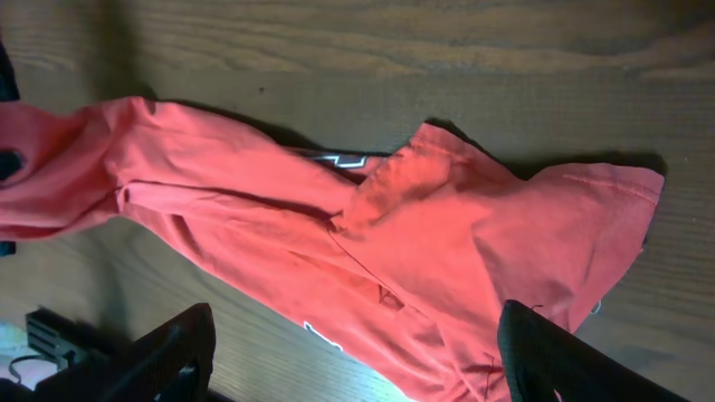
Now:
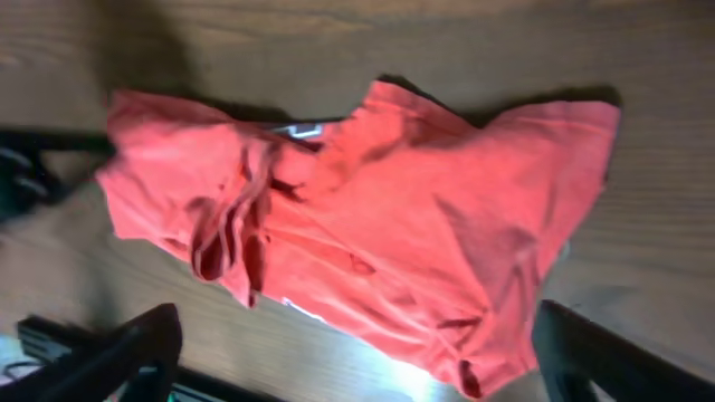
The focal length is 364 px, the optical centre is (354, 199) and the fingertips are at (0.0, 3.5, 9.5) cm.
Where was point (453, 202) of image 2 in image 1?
[493, 248]
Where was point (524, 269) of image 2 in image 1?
[558, 322]
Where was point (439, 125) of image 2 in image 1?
[483, 172]
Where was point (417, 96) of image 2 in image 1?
[463, 142]
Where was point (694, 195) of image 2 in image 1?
out of view
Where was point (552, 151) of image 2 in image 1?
[596, 210]
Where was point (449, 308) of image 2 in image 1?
[477, 352]
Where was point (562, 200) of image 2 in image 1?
[601, 258]
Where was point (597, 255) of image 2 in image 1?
[629, 315]
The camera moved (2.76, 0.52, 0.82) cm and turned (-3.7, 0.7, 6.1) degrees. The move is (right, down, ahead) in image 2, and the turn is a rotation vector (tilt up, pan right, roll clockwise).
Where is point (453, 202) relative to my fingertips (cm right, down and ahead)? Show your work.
Match in image 1: (493, 248)
Lens distortion: small
With the camera's turn undone = (493, 248) rotated by (3.7, -0.7, -6.1) degrees = (490, 209)
Disparity in x = 490 − 453 = 37 px
Pixels from centre = 490 − 354 = 136 px
Depth = (focal length × move right − pixels from centre × move ahead) ÷ disparity = (364 × 2.76 − 136 × 0.82) ÷ 37 = (1004.64 − 111.52) ÷ 37 = 893.12 ÷ 37 = 24.1 cm
Right of the camera = (x − centre x) × depth ÷ focal length = (453 − 354) × 24.1 ÷ 364 = 6.6 cm
Down from the camera = (y − centre y) × depth ÷ focal length = (202 − 199) × 24.1 ÷ 364 = 0.2 cm
Offset = (right, down, depth) − fingertips = (6.6, 0.2, 24.1) − (0.0, 3.5, 9.5) = (6.6, -3.3, 14.6) cm
Between the fingers? no
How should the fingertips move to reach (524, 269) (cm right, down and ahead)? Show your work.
Match in image 1: (558, 322)
Lens distortion: small
With the camera's turn undone = (558, 322) rotated by (3.7, -0.7, -6.1) degrees = (559, 274)
Disparity in x = 559 − 524 = 35 px
Pixels from centre = 559 − 354 = 205 px
Depth = (focal length × move right − pixels from centre × move ahead) ÷ disparity = (364 × 2.76 − 205 × 0.82) ÷ 35 = (1004.64 − 168.1) ÷ 35 = 836.54 ÷ 35 = 23.9 cm
Right of the camera = (x − centre x) × depth ÷ focal length = (524 − 354) × 23.9 ÷ 364 = 11.2 cm
Down from the camera = (y − centre y) × depth ÷ focal length = (269 − 199) × 23.9 ÷ 364 = 4.6 cm
Offset = (right, down, depth) − fingertips = (11.2, 4.6, 23.9) − (0.0, 3.5, 9.5) = (11.2, 1.1, 14.4) cm
Between the fingers? no
